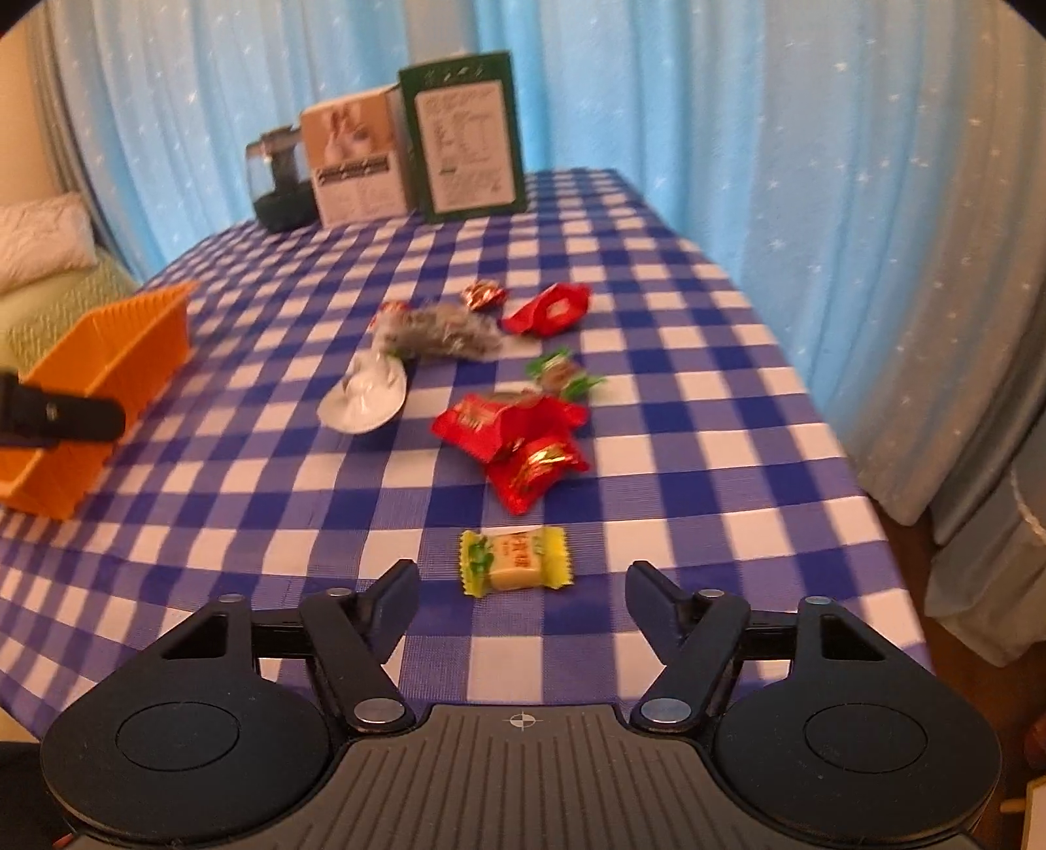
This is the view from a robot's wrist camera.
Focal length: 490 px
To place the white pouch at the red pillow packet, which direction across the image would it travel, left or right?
right
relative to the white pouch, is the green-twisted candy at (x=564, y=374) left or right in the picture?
right
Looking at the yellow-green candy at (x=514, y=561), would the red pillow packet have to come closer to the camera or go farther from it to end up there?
closer
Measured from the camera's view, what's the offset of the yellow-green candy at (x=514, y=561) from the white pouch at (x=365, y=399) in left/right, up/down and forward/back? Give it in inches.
right by 3.3 / down by 2.9 / back by 2.6
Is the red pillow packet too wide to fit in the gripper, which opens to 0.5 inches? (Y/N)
Y
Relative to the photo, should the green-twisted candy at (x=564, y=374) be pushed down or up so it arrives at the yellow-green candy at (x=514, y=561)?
down
